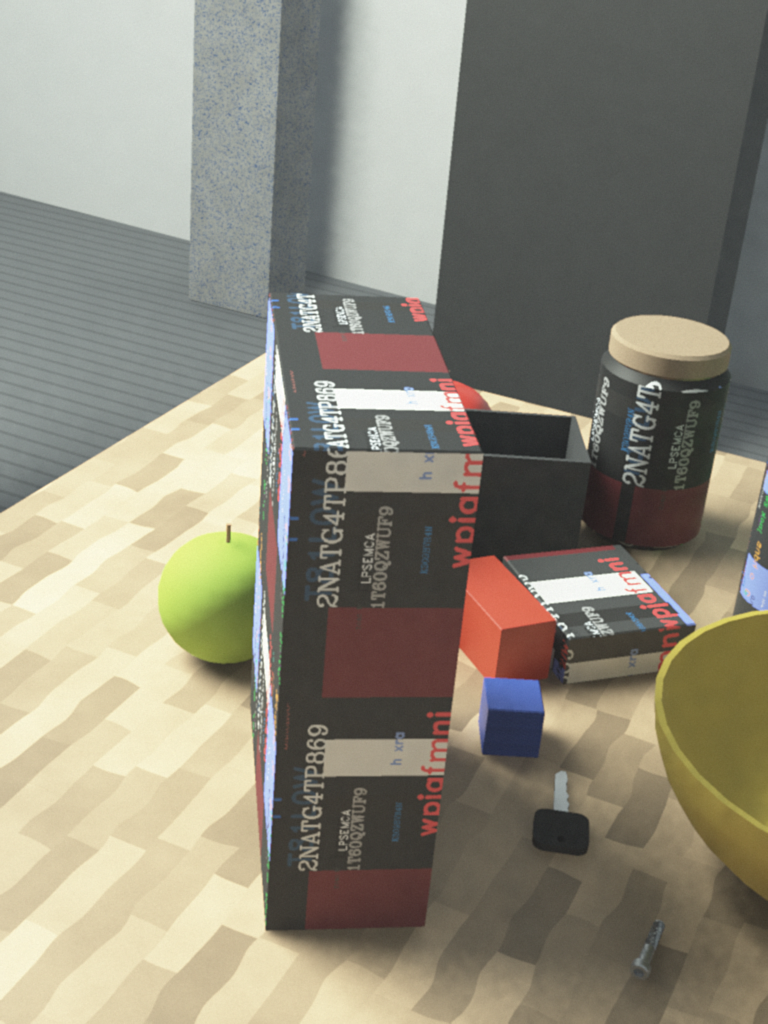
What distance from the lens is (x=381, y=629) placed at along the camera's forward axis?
20.21 inches

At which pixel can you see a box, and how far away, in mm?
[356, 607], 508 mm

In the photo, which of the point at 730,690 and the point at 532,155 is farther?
the point at 532,155

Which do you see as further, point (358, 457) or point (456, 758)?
point (456, 758)

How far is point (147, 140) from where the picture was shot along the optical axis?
12.429 feet

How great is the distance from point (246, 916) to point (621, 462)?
1.271ft

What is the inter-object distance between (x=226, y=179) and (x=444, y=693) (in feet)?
9.43

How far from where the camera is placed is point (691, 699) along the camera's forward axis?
664 mm

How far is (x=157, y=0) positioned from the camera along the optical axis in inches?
142.32

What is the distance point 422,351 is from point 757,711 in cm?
25.7

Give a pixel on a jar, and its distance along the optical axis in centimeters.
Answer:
(655, 431), 83.9 centimeters

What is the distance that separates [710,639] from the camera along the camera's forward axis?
67.1cm

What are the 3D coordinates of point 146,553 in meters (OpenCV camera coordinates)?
(-0.135, 0.024, 0.830)

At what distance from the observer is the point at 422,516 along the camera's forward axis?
494 mm

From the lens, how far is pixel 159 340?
10.480ft

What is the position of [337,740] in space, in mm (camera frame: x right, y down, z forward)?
(-17, 84, 534)

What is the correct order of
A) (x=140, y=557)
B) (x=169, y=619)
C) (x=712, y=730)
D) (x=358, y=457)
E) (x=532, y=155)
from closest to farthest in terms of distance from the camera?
1. (x=358, y=457)
2. (x=712, y=730)
3. (x=169, y=619)
4. (x=140, y=557)
5. (x=532, y=155)

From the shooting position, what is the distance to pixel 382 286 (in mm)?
3604

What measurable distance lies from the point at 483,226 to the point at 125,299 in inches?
39.85
